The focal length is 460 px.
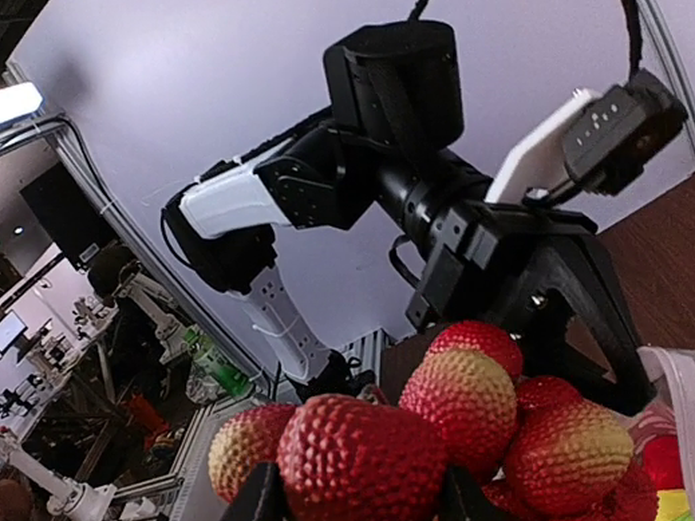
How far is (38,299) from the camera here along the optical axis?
3314 mm

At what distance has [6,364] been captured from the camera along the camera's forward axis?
2779 millimetres

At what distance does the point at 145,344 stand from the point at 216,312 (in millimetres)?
3012

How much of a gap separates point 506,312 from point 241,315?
796 millimetres

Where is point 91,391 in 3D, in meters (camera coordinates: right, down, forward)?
(-2.125, 1.098, 3.267)

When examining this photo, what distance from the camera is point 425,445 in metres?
0.09

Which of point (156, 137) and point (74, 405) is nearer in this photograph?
point (156, 137)

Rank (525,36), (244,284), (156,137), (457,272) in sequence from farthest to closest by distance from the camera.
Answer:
(156,137), (525,36), (244,284), (457,272)

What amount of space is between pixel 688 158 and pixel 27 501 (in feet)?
5.39

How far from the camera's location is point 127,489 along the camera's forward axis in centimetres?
95.4

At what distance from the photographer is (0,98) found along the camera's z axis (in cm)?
53.8

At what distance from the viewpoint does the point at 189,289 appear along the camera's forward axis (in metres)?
0.91

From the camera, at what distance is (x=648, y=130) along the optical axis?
0.462 ft

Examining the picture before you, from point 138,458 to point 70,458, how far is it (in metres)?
0.69

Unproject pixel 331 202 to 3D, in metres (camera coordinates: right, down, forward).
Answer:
(-0.010, -0.035, 0.279)

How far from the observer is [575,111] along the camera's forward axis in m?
0.16

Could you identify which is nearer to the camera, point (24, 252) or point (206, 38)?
point (206, 38)

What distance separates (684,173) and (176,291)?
40.57 inches

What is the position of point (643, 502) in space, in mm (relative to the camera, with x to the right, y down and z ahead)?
(77, 65, 90)

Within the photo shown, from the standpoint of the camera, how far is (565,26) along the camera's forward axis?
60.2cm

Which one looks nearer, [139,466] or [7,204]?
[139,466]

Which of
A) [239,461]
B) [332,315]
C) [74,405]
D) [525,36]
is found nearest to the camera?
[239,461]

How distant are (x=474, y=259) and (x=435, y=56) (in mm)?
99
